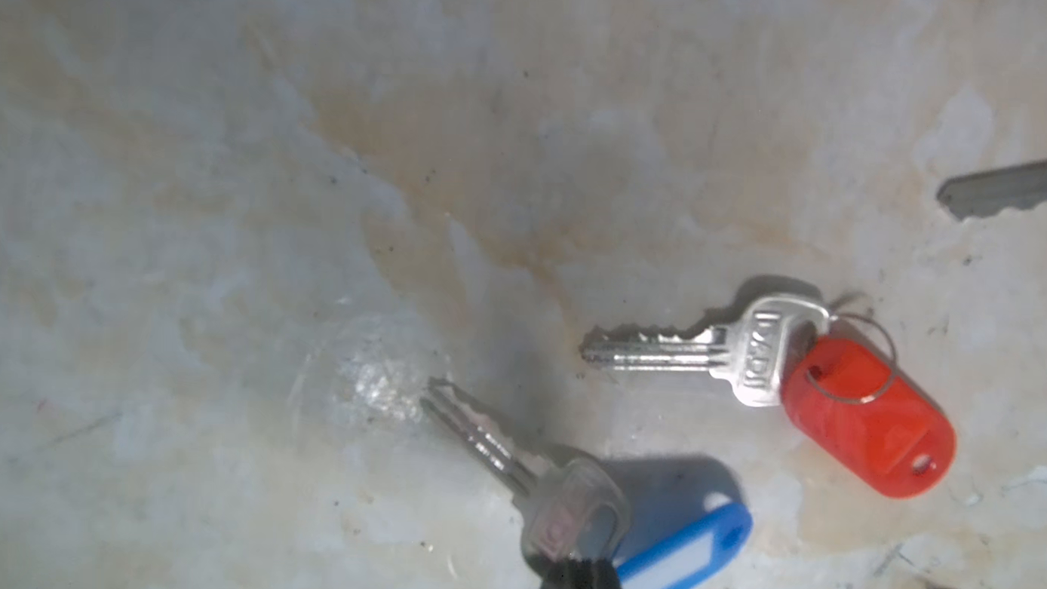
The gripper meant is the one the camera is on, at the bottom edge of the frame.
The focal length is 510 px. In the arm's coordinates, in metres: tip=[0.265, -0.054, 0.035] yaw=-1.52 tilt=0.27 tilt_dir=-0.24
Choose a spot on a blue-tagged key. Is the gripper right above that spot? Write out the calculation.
Blue-tagged key: at (670, 562)
Going straight down, the gripper lands at: (588, 514)
Offset right in the image ≈ 0.019 m
Offset up in the image ≈ -0.012 m
Image right, in the arm's axes = (cos(yaw), sin(yaw)) = (cos(-1.52), sin(-1.52)) = (0.051, -0.999)
Image up, in the arm's axes = (-sin(yaw), cos(yaw)) = (0.999, 0.051)
Move = offset right * image right + offset up * image up = 0.019 * (0.051, -0.999) + (-0.012) * (0.999, 0.051) = (-0.011, -0.020) m
New position = tip + move = (0.265, -0.054) + (-0.011, -0.020) = (0.254, -0.074) m
Distance to move = sqrt((-0.011)^2 + (-0.020)^2) = 0.023 m
Lined up (within 0.02 m)? 0.023 >= 0.02, so no
